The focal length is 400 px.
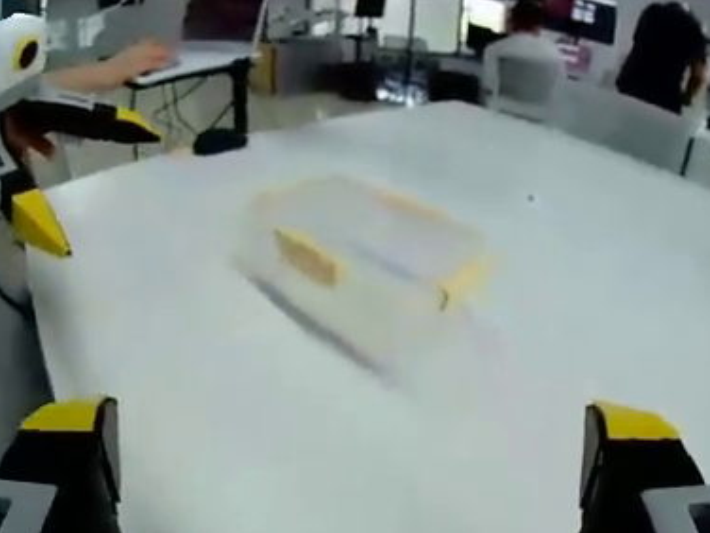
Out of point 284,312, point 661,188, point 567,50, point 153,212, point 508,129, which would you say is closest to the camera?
point 284,312

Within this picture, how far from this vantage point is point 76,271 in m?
0.325

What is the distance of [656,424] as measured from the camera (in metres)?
0.073

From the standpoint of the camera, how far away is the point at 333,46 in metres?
4.826

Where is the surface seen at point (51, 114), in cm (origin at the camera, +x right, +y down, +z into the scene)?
(-23.2, -11.1, 22.4)

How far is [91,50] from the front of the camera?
425.4cm

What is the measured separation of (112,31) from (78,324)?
621.5cm

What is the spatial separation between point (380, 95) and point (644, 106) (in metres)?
4.363

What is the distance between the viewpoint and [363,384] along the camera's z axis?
253mm

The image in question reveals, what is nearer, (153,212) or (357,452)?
(357,452)

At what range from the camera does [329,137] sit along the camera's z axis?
2.355ft

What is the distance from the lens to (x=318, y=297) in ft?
0.978

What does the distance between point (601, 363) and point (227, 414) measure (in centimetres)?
27.3

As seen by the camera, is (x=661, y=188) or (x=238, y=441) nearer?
(x=238, y=441)

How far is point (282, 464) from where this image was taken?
20.1 centimetres

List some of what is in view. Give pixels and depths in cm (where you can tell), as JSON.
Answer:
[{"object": "container", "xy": [365, 254]}, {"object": "laptop", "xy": [223, 8], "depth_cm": 69.6}]

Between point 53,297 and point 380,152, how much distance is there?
0.534 metres

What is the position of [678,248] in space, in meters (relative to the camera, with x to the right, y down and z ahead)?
(0.460, -0.013, 0.431)
